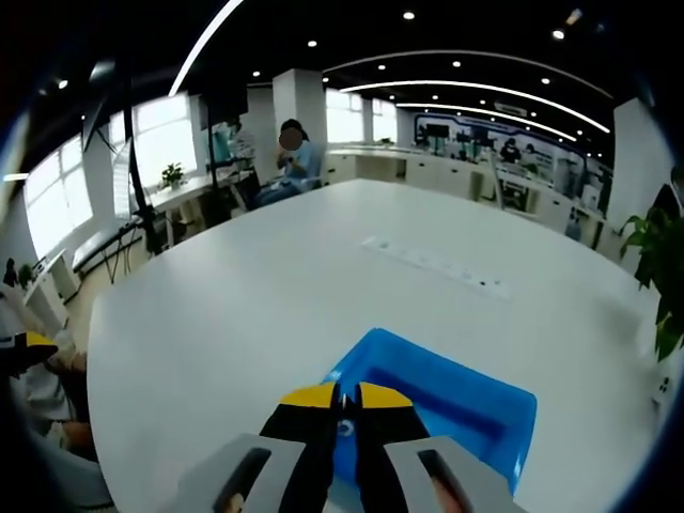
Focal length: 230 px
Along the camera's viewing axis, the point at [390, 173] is 3422 millimeters out.
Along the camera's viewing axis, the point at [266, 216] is 629 millimeters out.
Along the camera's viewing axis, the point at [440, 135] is 4155 millimeters out.
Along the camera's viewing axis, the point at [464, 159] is 4257 millimeters out.
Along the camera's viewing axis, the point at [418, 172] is 2335 millimeters out.
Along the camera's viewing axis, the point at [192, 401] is 173 millimeters out.
